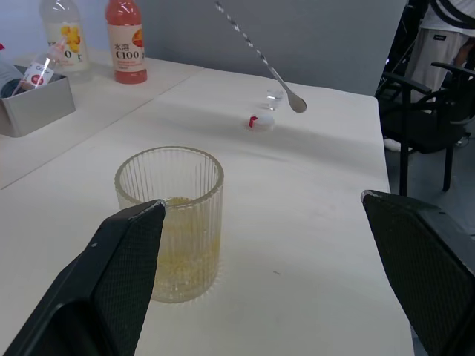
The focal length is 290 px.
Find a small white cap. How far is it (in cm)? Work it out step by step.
Location: (263, 122)
Endpoints: (249, 122), (274, 122)
Size in pixels = 274 - 249 = 25 px
True size ≈ 4.1 cm
Depth = focal length * true size / size in pixels = 290 * 4.1 / 25 = 47.6 cm
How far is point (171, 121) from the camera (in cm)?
45.4
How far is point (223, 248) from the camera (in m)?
0.26
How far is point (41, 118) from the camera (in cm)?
40.9
